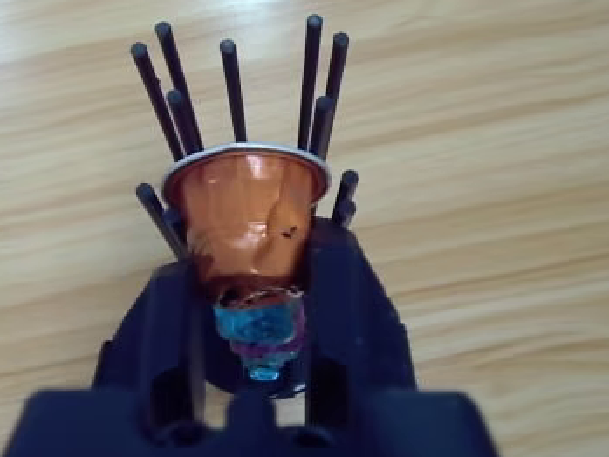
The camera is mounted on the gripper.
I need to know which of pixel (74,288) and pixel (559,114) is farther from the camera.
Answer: pixel (559,114)
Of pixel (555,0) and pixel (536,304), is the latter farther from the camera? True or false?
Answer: false
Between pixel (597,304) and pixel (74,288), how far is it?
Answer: 11.9 inches
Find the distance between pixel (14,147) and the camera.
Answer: 12.6 inches
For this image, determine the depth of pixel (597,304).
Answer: 12.3 inches
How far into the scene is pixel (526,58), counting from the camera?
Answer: 14.3 inches
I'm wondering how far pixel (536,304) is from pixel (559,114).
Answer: 4.9 inches
